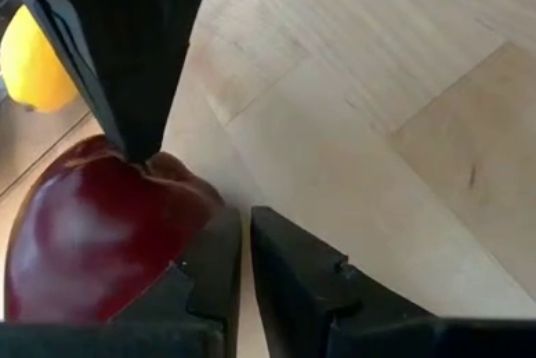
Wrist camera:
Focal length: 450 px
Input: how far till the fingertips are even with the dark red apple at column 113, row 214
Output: Around 0.8 in.
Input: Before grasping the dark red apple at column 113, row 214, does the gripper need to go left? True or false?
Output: True.
